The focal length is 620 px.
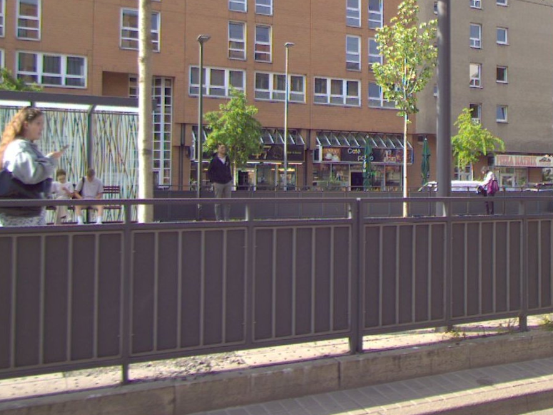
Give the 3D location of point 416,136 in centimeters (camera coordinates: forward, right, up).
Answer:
(4202, 980, 480)

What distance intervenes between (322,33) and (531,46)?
16.8 metres

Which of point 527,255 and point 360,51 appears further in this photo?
point 360,51

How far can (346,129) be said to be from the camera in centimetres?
4003

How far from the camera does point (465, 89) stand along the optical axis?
4144 centimetres

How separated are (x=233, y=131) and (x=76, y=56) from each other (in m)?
12.5

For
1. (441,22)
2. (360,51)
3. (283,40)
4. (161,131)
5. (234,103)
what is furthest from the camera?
(360,51)

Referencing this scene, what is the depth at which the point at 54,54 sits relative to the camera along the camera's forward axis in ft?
118

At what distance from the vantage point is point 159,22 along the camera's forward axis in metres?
34.8

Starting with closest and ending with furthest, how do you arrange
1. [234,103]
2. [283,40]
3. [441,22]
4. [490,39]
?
[441,22] → [234,103] → [283,40] → [490,39]

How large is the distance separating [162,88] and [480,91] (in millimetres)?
21652

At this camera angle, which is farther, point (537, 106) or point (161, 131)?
point (537, 106)

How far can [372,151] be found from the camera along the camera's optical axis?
129 feet

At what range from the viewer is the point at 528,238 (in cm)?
451

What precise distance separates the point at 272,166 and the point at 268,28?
8046 millimetres

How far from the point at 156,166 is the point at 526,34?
2804cm

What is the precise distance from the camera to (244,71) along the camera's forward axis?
36.6 m

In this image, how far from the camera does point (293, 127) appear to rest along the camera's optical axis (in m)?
38.7

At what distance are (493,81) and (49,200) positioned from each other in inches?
1705

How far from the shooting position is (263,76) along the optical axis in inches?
1643

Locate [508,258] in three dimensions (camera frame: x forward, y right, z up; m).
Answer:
(4.48, 1.74, -0.36)

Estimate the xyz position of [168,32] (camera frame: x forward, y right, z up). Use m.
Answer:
(34.89, -6.00, 9.45)

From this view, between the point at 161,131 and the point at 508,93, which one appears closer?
the point at 161,131
